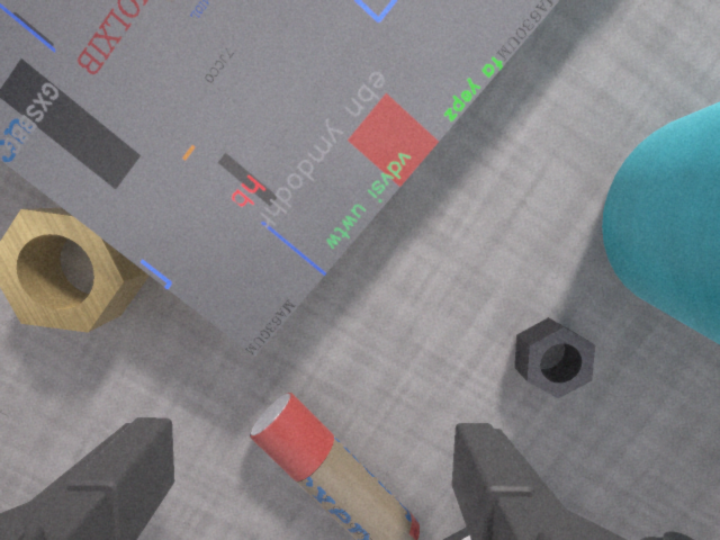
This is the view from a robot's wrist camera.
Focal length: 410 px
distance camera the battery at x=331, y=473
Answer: 10.0 cm
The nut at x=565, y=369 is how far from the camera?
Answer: 10.6 cm
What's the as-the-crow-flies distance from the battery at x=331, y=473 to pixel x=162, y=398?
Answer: 4.9 cm
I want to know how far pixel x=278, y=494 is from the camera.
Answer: 11.6 cm
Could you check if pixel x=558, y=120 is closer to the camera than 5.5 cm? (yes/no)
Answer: no
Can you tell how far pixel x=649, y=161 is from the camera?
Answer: 8.9 cm
